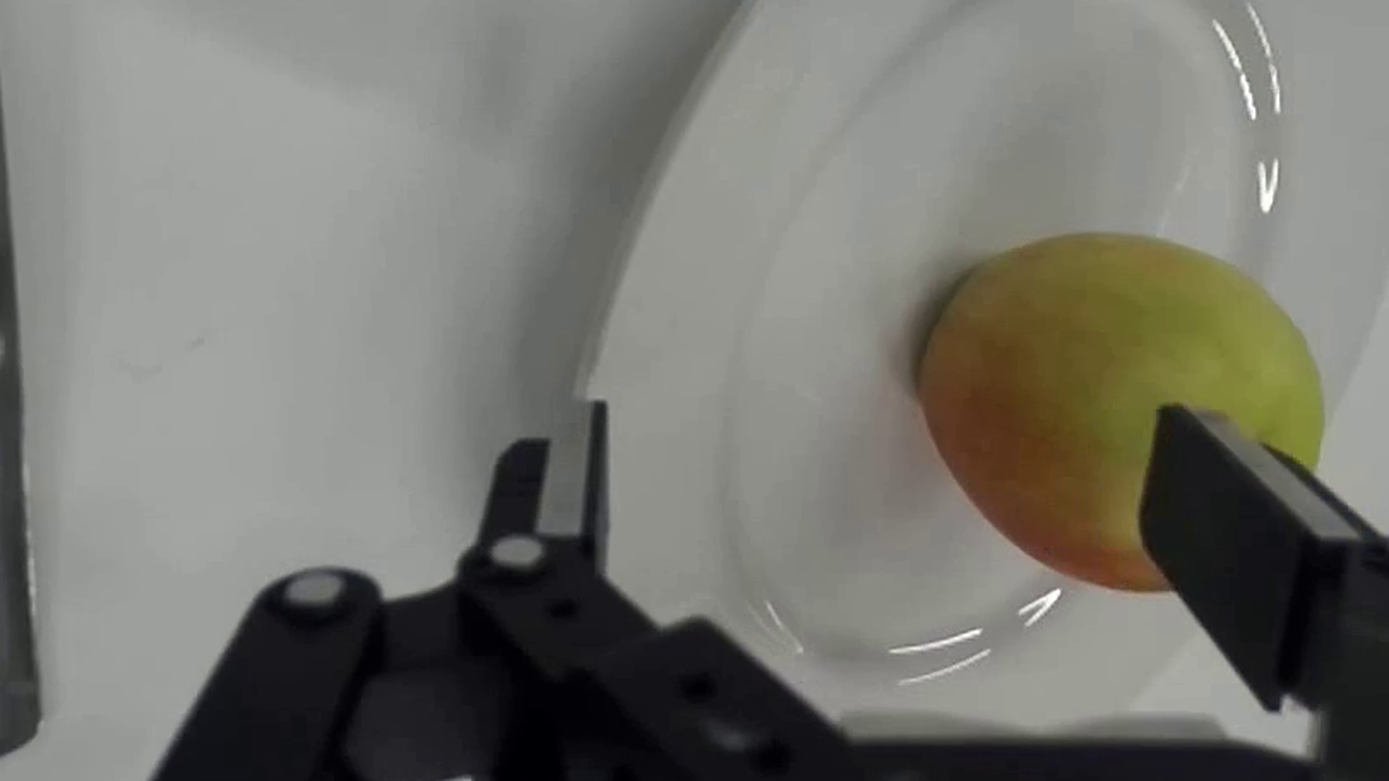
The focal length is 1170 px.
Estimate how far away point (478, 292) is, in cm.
19.8
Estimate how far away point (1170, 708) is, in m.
0.415
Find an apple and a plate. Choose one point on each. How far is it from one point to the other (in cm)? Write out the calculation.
Apple: pixel (1091, 363), depth ≈ 21.6 cm
Plate: pixel (747, 91), depth ≈ 20.1 cm
Difference across the image ≈ 8.0 cm
Depth difference = 21.6 − 20.1 = 1.5 cm
Total distance = √(difference across the image² + depth difference²) = √(8.0² + 1.5²) = 8.1 cm
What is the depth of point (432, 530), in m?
0.210
